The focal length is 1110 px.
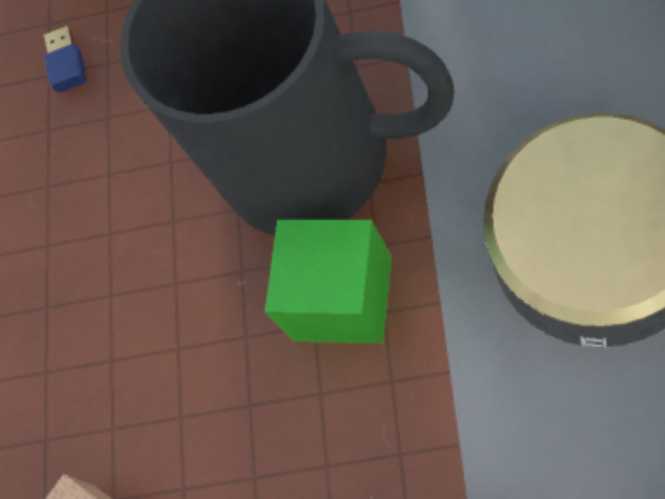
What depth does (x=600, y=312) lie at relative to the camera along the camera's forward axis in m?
0.383

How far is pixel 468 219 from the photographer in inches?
17.59

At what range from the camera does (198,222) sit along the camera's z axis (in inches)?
18.81

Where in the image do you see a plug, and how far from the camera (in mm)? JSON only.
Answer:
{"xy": [64, 61], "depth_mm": 518}

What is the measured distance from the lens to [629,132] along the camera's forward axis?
405mm

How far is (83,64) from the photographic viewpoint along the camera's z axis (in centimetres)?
52.2

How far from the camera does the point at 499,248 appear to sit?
40.1cm

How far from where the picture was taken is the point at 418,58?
0.389 m

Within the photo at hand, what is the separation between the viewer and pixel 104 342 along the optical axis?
0.468 m
